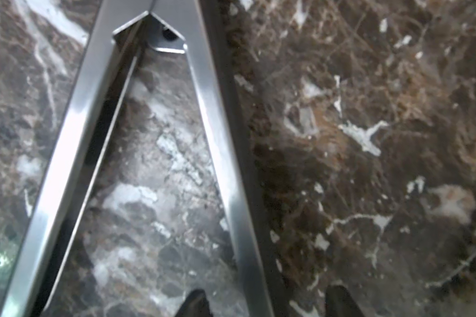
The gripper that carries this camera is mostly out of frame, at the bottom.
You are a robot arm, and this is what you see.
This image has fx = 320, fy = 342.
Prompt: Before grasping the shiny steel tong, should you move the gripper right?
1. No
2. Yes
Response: 1

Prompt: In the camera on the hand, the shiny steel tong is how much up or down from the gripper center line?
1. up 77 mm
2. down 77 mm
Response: 1

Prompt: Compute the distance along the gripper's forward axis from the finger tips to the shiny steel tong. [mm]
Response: 23 mm

